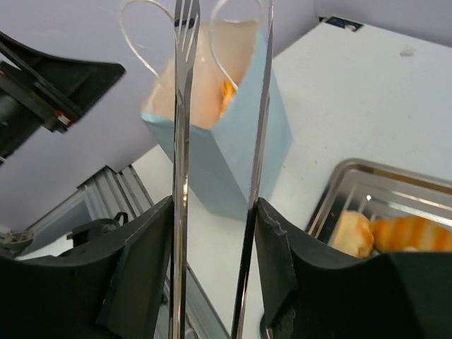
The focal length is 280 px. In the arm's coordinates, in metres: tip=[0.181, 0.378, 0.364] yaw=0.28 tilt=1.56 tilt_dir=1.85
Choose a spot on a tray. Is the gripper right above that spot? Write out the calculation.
Tray: at (380, 191)
Spot straight below the gripper: (298, 323)
Gap right in the image ≈ 0.166 m
Gap up in the image ≈ 0.186 m
Image right, in the arm's axes = (cos(yaw), sin(yaw)) = (cos(0.28), sin(0.28)) = (0.961, 0.276)
Image up, in the arm's axes = (-sin(yaw), cos(yaw)) = (-0.276, 0.961)
Move = gap right × image right + gap up × image up = 0.166 × (0.961, 0.276) + 0.186 × (-0.276, 0.961) = (0.108, 0.225) m
Target = tip + move = (0.181, 0.378) + (0.108, 0.225) = (0.289, 0.603) m
Length of the move = √(0.108² + 0.225²) = 0.250 m
Lined up (within 0.02 m)? 0.250 ≥ 0.02, so no
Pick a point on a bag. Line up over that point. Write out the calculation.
Bag: at (222, 140)
Spot straight below the gripper: (298, 323)
Gap right in the image ≈ -0.030 m
Gap up in the image ≈ 0.145 m
Image right, in the arm's axes = (cos(yaw), sin(yaw)) = (cos(0.28), sin(0.28)) = (0.961, 0.276)
Image up, in the arm's axes = (-sin(yaw), cos(yaw)) = (-0.276, 0.961)
Move = gap right × image right + gap up × image up = -0.030 × (0.961, 0.276) + 0.145 × (-0.276, 0.961) = (-0.069, 0.131) m
Target = tip + move = (0.181, 0.378) + (-0.069, 0.131) = (0.112, 0.509) m
Length of the move = √((-0.069)² + 0.131²) = 0.148 m
Lined up to begin with (within 0.02 m)? 0.148 ≥ 0.02, so no
